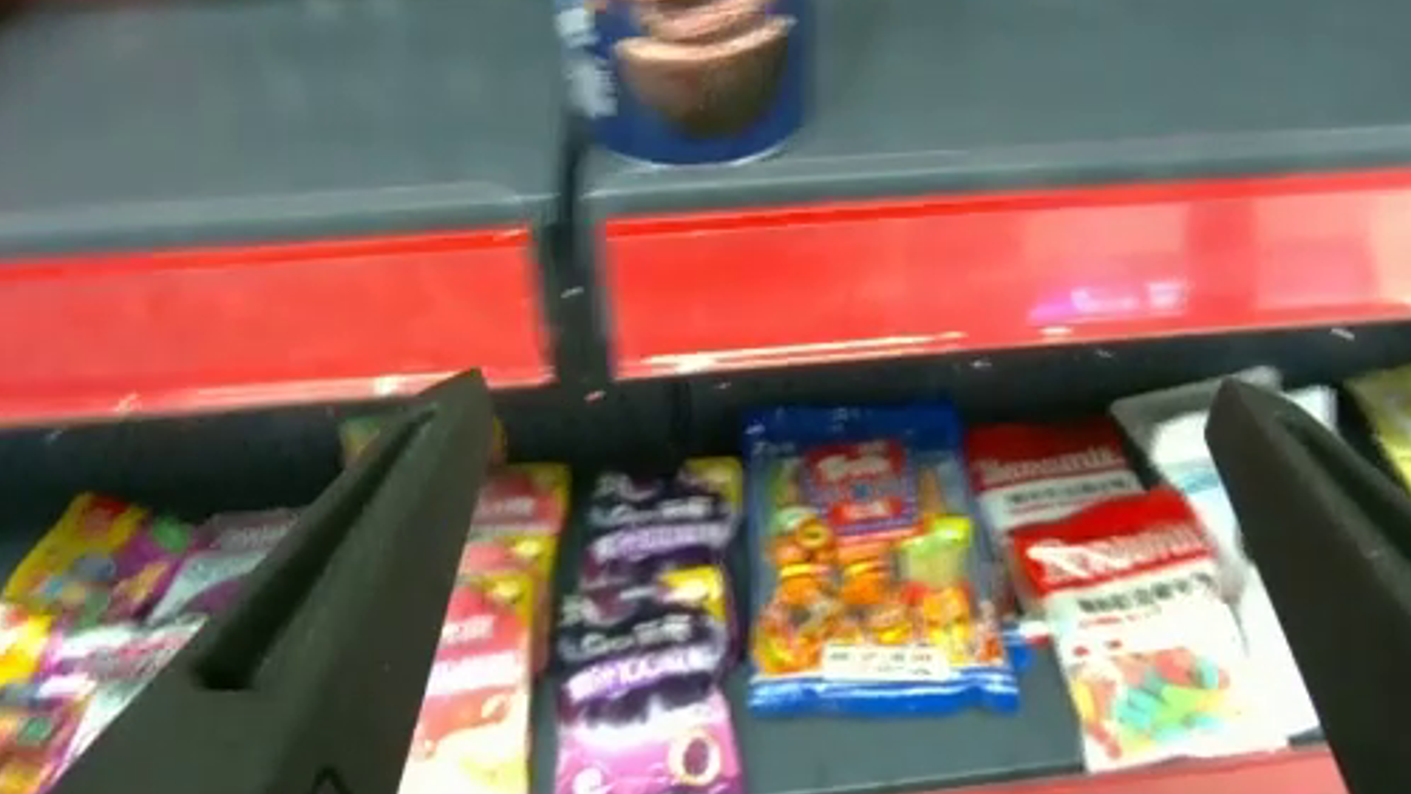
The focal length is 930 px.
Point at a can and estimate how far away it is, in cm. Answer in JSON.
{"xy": [684, 12], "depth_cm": 20.4}
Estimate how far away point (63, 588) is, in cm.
61.8
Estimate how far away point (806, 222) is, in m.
0.23
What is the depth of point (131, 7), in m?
0.30
